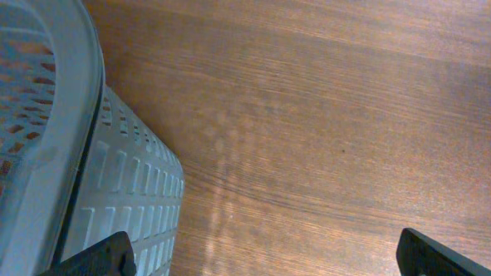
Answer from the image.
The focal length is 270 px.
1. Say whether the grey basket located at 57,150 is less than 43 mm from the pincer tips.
No
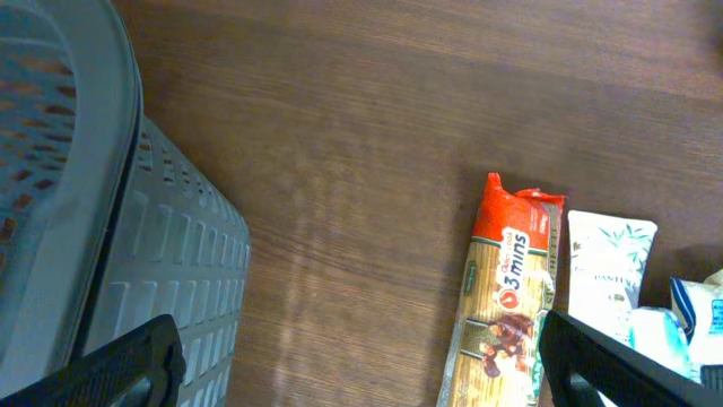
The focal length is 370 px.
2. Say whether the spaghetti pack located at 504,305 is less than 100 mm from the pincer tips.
No
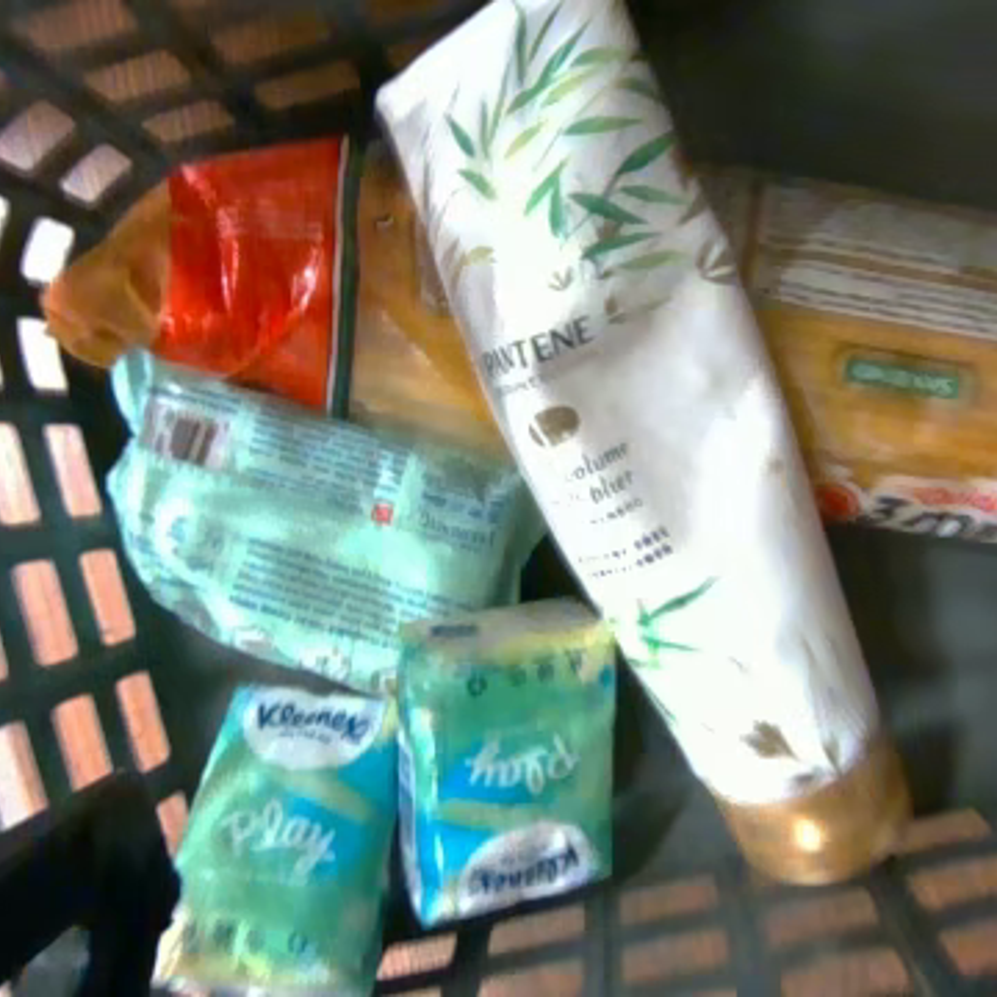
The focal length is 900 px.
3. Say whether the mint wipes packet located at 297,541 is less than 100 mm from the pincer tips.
No
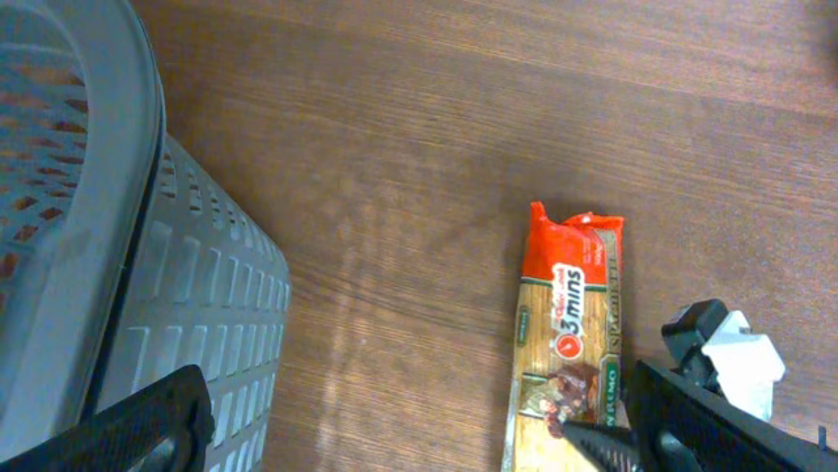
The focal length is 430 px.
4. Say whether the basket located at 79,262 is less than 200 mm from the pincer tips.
Yes
